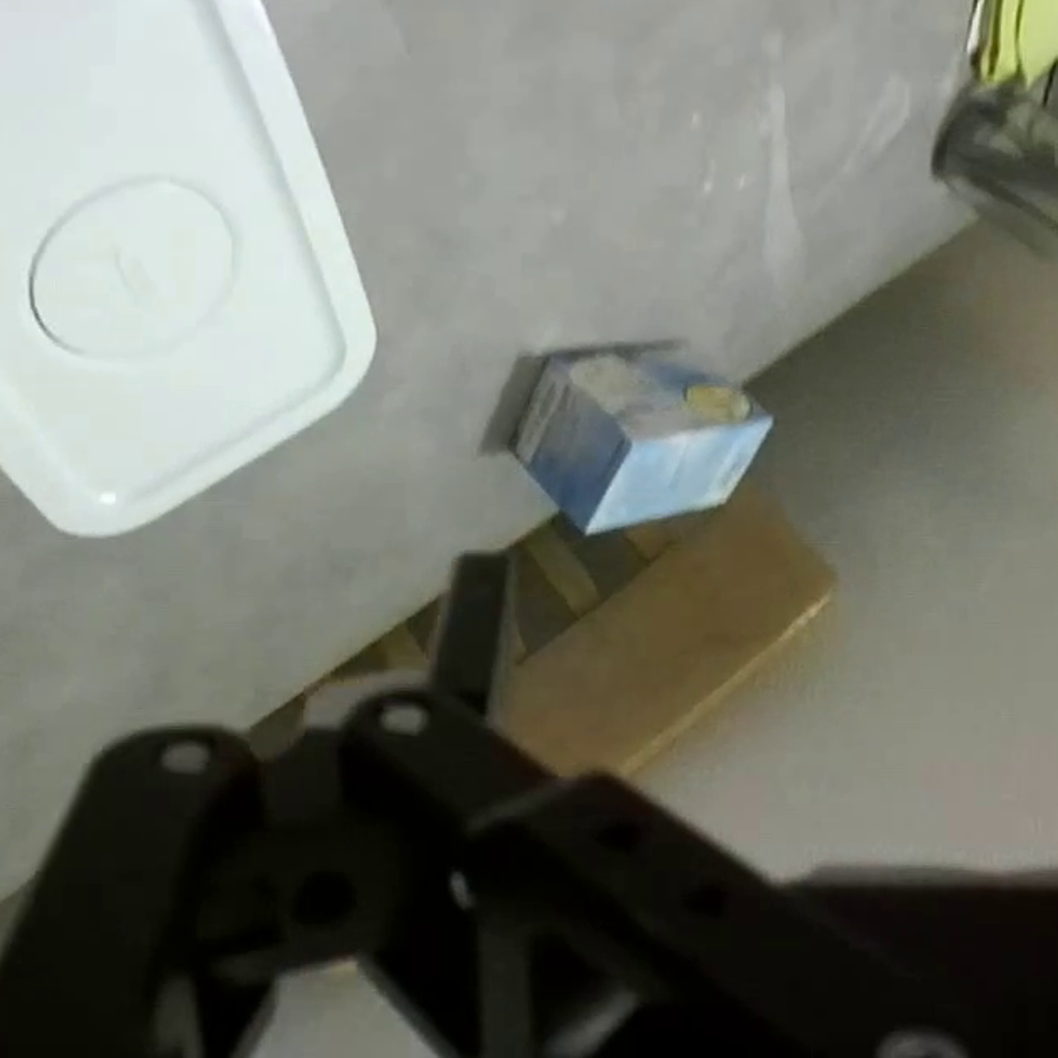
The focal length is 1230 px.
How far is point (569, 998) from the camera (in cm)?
10.0
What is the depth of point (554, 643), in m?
0.83
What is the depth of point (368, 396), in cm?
63.3
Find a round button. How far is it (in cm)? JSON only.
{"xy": [129, 275], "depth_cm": 29.6}
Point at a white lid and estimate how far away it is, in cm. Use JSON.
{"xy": [47, 175], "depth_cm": 26.7}
